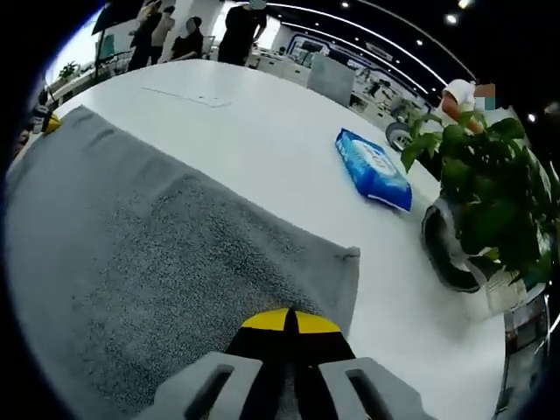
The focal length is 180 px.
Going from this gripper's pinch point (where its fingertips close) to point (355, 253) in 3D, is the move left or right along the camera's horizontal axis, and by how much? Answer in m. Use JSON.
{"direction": "right", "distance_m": 0.051}

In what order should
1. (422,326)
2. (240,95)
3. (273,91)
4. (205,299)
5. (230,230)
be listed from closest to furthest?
(205,299) → (230,230) → (422,326) → (240,95) → (273,91)

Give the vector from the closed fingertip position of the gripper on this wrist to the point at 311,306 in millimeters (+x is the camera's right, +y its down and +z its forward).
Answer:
(5, 1, -13)

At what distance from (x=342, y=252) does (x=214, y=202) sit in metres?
0.11

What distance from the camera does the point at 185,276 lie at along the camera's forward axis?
10.0cm

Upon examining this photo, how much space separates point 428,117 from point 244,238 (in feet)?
1.23

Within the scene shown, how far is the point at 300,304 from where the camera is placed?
0.373ft

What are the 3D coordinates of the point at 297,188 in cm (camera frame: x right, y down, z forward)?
(1.1, -3.8, 20.0)

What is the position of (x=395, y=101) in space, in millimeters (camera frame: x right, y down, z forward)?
(1782, -1985, 2145)

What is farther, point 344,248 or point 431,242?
point 431,242

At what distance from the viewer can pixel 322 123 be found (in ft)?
1.25

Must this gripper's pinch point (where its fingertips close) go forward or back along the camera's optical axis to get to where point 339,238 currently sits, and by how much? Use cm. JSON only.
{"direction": "forward", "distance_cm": 5.1}

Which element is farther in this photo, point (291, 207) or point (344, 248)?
point (291, 207)

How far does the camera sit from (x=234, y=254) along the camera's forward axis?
120mm

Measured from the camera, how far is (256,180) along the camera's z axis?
0.607 ft

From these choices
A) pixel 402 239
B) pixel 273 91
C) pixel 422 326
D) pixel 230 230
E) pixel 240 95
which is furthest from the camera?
pixel 273 91

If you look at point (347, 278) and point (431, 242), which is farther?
point (431, 242)

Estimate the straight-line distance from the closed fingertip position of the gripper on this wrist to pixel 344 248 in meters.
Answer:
0.06

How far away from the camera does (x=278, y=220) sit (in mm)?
157

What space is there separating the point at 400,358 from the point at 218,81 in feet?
2.19

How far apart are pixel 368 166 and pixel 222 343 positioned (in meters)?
0.27

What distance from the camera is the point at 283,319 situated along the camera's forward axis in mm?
89

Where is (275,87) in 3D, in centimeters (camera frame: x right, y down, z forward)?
(-3.9, -44.5, 48.8)

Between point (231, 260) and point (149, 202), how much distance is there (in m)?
0.08

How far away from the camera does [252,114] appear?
0.29m

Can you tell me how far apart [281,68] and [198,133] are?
8.113ft

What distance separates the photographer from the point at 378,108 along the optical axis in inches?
69.88
